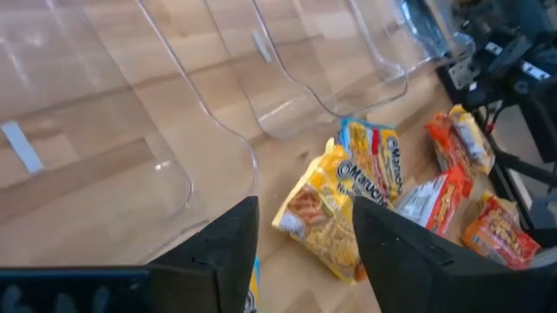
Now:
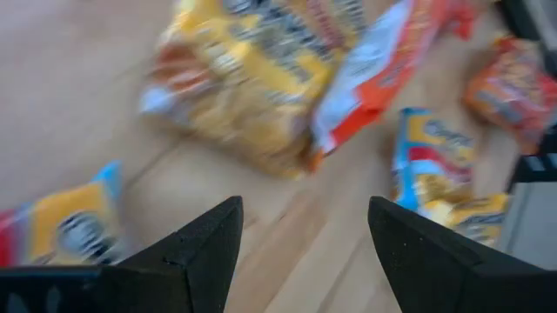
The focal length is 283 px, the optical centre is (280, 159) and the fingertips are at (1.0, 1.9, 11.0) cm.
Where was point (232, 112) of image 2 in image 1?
[330, 235]
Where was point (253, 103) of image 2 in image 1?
[339, 231]
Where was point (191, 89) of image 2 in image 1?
[312, 218]
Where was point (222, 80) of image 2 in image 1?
[330, 216]
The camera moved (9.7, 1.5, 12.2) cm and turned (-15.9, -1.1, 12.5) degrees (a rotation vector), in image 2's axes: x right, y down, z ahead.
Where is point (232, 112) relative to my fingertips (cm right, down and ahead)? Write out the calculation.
In image 1: (330, 235)
Lens distortion: small
With the camera's turn undone = (330, 235) rotated by (15.9, 1.1, -12.5) degrees = (341, 143)
Parallax in x = 341 - 232 = 109 px
Pixels from centre = 341 - 280 = 61 px
Depth = (focal length * move right - pixels from centre * move ahead) / parallax = (283 * 9.7 - 61 * 12.2) / 109 = (2745.1 - 744.2) / 109 = 2000.9 / 109 = 18.4 cm
Right of the camera = (x - centre x) * depth / focal length = (232 - 280) * 18.4 / 283 = -3.1 cm
Down from the camera = (y - centre y) * depth / focal length = (112 - 159) * 18.4 / 283 = -3.1 cm
From the fingertips = (right, down, depth) - fingertips = (-3.1, -3.1, 18.4) - (1.0, 1.9, 11.0) = (-4.1, -5.0, 7.4) cm
Would closing now pinch that exact spot? no
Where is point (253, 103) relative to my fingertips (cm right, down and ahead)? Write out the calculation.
In image 1: (339, 231)
Lens distortion: small
With the camera's turn undone = (339, 231) rotated by (15.9, 1.1, -12.5) degrees = (349, 137)
Parallax in x = 349 - 253 = 96 px
Pixels from centre = 349 - 280 = 69 px
Depth = (focal length * move right - pixels from centre * move ahead) / parallax = (283 * 9.7 - 69 * 12.2) / 96 = (2745.1 - 841.8) / 96 = 1903.3 / 96 = 19.8 cm
Right of the camera = (x - centre x) * depth / focal length = (253 - 280) * 19.8 / 283 = -1.9 cm
Down from the camera = (y - centre y) * depth / focal length = (103 - 159) * 19.8 / 283 = -3.9 cm
From the fingertips = (right, down, depth) - fingertips = (-1.9, -3.9, 19.8) - (1.0, 1.9, 11.0) = (-2.9, -5.8, 8.8) cm
Would closing now pinch that exact spot? no
